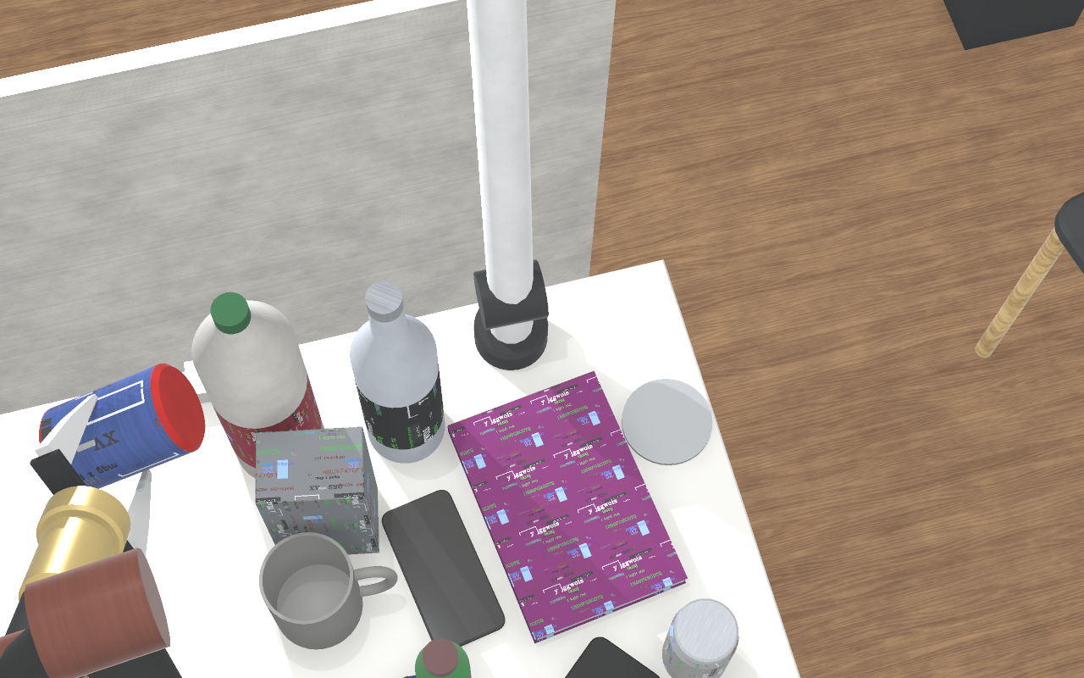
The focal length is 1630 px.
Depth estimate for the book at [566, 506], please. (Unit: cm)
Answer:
155 centimetres.
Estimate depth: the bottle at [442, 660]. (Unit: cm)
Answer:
136 centimetres.
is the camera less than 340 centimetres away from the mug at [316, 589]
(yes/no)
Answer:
Yes.
